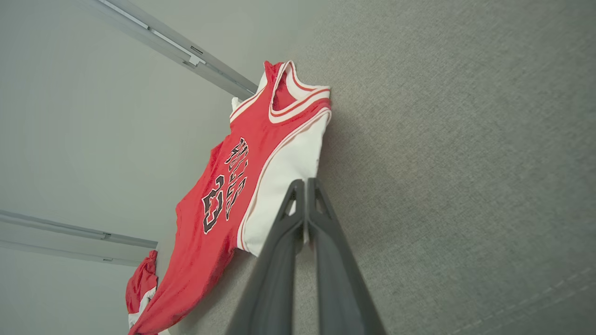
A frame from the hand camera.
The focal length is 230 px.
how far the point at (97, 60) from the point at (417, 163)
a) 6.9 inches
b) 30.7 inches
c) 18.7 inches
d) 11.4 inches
b) 30.7 inches
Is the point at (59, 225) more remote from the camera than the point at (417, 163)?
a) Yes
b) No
a) Yes
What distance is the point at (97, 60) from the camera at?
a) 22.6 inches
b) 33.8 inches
a) 22.6 inches
